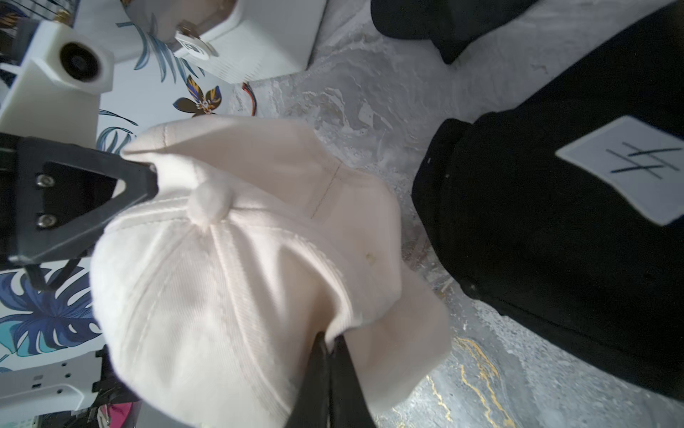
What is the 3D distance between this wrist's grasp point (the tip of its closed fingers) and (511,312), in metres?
0.11

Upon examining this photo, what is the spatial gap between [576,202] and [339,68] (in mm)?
325

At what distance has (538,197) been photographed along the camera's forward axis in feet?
0.44

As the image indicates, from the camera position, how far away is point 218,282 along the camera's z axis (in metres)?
0.08

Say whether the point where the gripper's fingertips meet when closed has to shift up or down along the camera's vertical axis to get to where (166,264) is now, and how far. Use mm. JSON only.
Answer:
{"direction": "up", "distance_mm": 33}

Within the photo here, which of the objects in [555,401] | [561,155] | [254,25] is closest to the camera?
[561,155]

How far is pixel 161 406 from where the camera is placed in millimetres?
80

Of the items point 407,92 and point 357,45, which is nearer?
point 407,92

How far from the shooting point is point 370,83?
1.028 feet

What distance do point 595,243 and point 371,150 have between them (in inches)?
8.29

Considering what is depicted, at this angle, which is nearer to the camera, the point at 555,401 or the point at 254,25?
the point at 555,401

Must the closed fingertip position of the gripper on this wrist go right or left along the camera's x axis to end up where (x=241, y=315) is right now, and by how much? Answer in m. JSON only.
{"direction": "left", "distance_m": 0.030}

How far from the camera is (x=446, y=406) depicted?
0.20 meters

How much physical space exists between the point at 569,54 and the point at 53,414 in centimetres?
71.6

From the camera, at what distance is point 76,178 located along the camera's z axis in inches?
5.60

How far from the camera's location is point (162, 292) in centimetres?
8.2

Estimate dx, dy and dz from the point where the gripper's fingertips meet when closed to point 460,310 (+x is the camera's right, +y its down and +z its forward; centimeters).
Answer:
(10.9, 2.9, 10.7)

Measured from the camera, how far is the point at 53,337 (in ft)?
1.90

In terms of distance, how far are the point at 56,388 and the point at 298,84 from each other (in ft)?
1.84

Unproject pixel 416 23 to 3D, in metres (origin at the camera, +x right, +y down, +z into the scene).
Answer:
(0.094, -0.191, 0.263)

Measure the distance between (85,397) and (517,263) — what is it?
571mm

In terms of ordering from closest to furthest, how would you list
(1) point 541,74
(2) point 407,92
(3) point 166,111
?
1. (1) point 541,74
2. (2) point 407,92
3. (3) point 166,111

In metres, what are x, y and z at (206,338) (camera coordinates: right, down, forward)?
(-0.041, 0.040, 0.079)

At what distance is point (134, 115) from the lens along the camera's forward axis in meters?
0.55

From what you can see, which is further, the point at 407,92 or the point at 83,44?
the point at 407,92

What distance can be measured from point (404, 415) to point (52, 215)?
0.29 meters

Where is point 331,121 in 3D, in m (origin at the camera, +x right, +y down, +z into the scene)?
(0.001, -0.119, 0.349)
